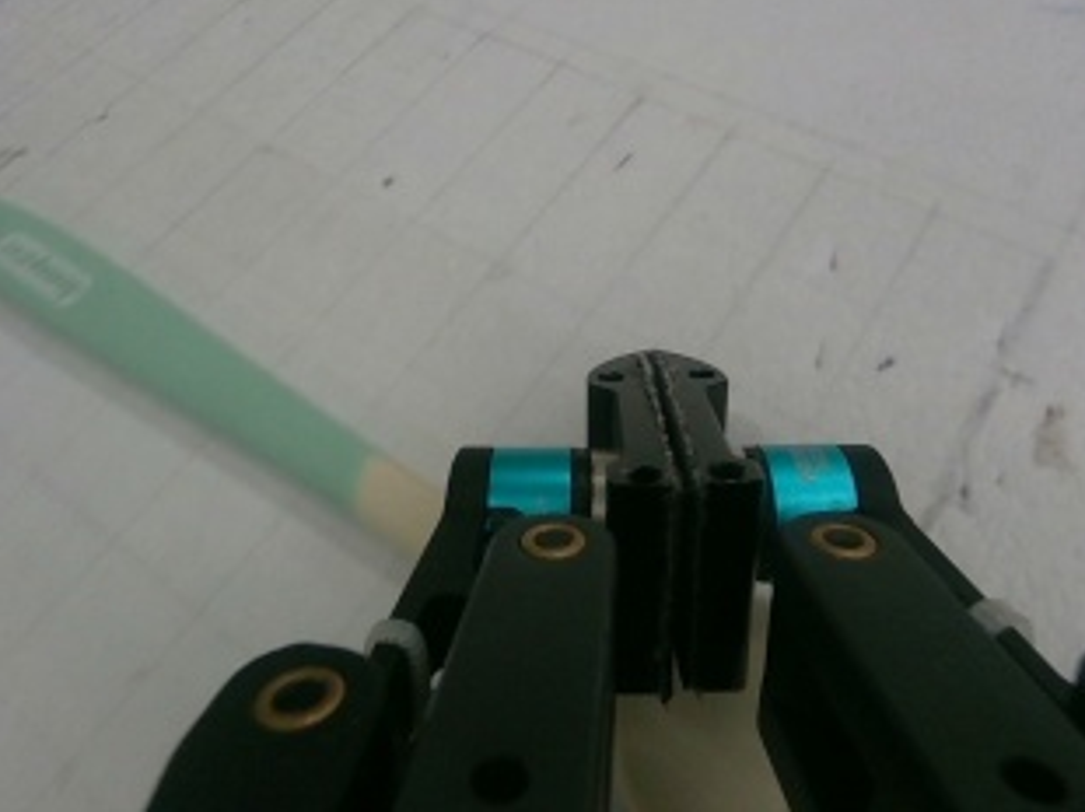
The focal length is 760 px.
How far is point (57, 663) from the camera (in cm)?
10.7
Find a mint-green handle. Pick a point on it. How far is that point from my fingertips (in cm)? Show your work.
Where the fingertips would meet: at (630, 435), depth ≈ 11.2 cm
Mint-green handle: at (12, 246), depth ≈ 14.4 cm
Ahead = object depth - fingertip depth = 14.4 - 11.2 = 3.2 cm
Right of the fingertips ≈ -11.6 cm
Down from the fingertips ≈ -3.4 cm
Total distance = sqrt(ahead^2 + right^2 + down^2) = sqrt(3.2^2 + (-11.6)^2 + (-3.4)^2) = 12.5 cm
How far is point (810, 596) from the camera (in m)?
0.062
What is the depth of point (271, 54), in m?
0.165
